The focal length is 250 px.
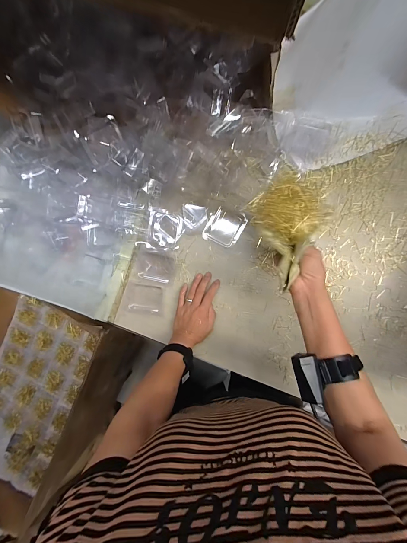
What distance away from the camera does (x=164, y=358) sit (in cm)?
47.7

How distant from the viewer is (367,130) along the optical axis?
1.756ft

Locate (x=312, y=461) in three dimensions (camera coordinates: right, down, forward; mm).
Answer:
(103, 181, 241)

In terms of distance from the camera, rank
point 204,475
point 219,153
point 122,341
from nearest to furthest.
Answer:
point 204,475 → point 219,153 → point 122,341

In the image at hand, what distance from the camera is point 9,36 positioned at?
0.487 m

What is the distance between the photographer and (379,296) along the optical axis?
54.7cm

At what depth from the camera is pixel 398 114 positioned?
0.520m

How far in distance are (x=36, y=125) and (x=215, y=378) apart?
684 mm

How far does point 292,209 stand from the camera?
15.04 inches

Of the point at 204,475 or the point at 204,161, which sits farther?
the point at 204,161

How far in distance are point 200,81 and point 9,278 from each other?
627 millimetres

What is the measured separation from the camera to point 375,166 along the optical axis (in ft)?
1.772

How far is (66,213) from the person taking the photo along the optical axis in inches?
22.54

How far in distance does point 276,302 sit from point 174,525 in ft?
1.416

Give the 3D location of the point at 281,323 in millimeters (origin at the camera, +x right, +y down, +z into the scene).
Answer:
(176, 116, 569)

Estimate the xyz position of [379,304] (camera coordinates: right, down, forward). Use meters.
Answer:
(0.380, 0.072, 0.548)

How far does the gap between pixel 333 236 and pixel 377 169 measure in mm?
168

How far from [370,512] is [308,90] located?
618 mm

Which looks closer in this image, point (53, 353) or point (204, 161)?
point (204, 161)

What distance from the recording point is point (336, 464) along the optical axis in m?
0.241

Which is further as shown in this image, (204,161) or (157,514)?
(204,161)

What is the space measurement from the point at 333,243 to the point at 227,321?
0.288 meters

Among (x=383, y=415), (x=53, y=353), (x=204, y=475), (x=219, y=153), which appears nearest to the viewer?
(x=204, y=475)
